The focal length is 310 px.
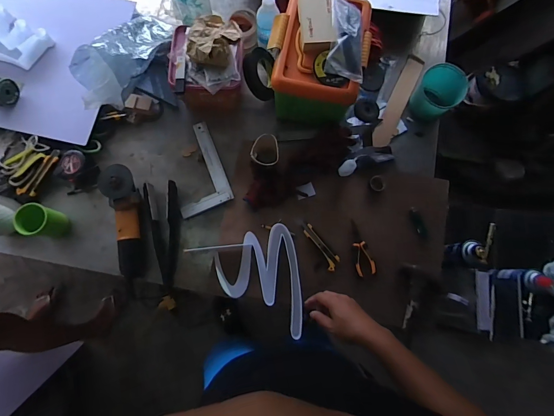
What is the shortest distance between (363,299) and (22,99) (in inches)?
41.84

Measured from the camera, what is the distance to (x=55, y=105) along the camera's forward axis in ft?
2.85

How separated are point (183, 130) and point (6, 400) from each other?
1154 millimetres

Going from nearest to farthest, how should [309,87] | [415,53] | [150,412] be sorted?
[309,87] → [415,53] → [150,412]

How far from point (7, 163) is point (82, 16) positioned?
46.6cm

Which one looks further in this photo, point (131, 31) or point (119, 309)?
point (119, 309)

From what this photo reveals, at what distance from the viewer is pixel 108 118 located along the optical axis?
0.88 m

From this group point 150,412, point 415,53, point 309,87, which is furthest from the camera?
point 150,412

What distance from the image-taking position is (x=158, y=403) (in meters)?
1.31

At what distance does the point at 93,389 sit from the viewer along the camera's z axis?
1253 millimetres

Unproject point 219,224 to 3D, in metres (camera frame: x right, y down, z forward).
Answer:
(-0.156, 0.046, 0.846)

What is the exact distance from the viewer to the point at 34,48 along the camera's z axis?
0.87 m

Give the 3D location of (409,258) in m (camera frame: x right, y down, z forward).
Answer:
(0.344, 0.131, 0.813)

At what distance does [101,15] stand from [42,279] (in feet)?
4.00

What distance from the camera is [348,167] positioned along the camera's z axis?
84.3 centimetres

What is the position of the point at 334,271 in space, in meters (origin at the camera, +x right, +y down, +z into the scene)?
(0.148, 0.163, 0.811)

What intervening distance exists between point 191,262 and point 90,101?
45.7 cm

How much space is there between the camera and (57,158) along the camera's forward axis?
0.84m

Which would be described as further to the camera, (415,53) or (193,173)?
(415,53)

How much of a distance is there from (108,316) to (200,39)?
1.24m

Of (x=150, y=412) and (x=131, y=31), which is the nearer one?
(x=131, y=31)

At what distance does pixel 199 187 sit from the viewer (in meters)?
0.88

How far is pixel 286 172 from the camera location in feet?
2.77
